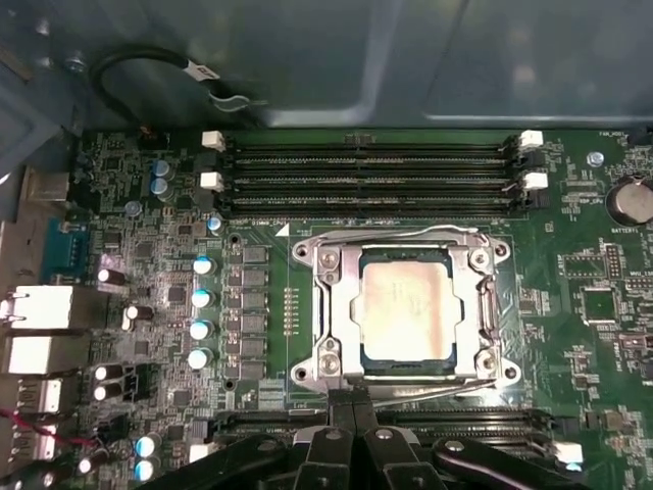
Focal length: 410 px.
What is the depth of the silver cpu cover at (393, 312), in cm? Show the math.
True size ≈ 8.3 cm
Edge pixels: (314, 316), (497, 308)
Size in the image = √((497 − 314)² + (316 − 308)²) = 183 px
Depth = focal length × true size ÷ size in the image = 410 × 8.3 ÷ 183 = 18.6 cm
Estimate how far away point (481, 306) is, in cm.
18.2
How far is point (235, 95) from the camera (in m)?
0.179
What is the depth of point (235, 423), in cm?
17.2
